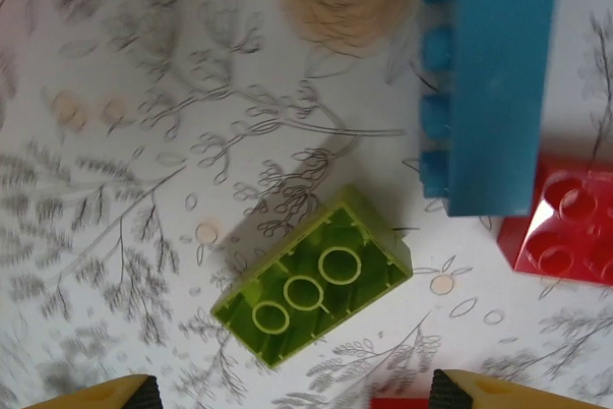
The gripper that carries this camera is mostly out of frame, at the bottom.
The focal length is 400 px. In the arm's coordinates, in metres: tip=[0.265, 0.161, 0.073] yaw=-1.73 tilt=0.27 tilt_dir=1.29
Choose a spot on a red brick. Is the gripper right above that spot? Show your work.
Red brick: pixel (562, 224)
Where the gripper would land: (327, 296)
Gap right in the image ≈ 0.064 m
Gap up in the image ≈ 0.031 m
Image right, in the arm's axes = (cos(yaw), sin(yaw)) = (cos(-1.73), sin(-1.73)) = (-0.159, -0.987)
Image up, in the arm's axes = (-sin(yaw), cos(yaw)) = (0.987, -0.159)
Move = gap right × image right + gap up × image up = 0.064 × (-0.159, -0.987) + 0.031 × (0.987, -0.159) = (0.020, -0.068) m
Target = tip + move = (0.265, 0.161) + (0.020, -0.068) = (0.285, 0.093) m
Distance to move = √(0.020² + (-0.068)²) = 0.071 m
Lined up (within 0.02 m)? 0.071 ≥ 0.02, so no
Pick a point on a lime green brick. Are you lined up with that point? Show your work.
Lime green brick: pixel (314, 275)
Where the gripper would land: (327, 296)
Gap right in the image ≈ -0.003 m
Gap up in the image ≈ 0.009 m
Image right, in the arm's axes = (cos(yaw), sin(yaw)) = (cos(-1.73), sin(-1.73)) = (-0.159, -0.987)
Image up, in the arm's axes = (-sin(yaw), cos(yaw)) = (0.987, -0.159)
Move = gap right × image right + gap up × image up = -0.003 × (-0.159, -0.987) + 0.009 × (0.987, -0.159) = (0.009, 0.002) m
Target = tip + move = (0.265, 0.161) + (0.009, 0.002) = (0.274, 0.163) m
Distance to move = √(0.009² + 0.002²) = 0.009 m
Lined up (within 0.02 m)? 0.009 < 0.02, so yes
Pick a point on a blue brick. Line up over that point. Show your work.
Blue brick: pixel (491, 96)
Where the gripper would land: (327, 296)
Gap right in the image ≈ 0.037 m
Gap up in the image ≈ 0.064 m
Image right, in the arm's axes = (cos(yaw), sin(yaw)) = (cos(-1.73), sin(-1.73)) = (-0.159, -0.987)
Image up, in the arm's axes = (-sin(yaw), cos(yaw)) = (0.987, -0.159)
Move = gap right × image right + gap up × image up = 0.037 × (-0.159, -0.987) + 0.064 × (0.987, -0.159) = (0.057, -0.047) m
Target = tip + move = (0.265, 0.161) + (0.057, -0.047) = (0.322, 0.114) m
Distance to move = √(0.057² + (-0.047)²) = 0.074 m
Lined up before moving (within 0.02 m)? 0.074 ≥ 0.02, so no
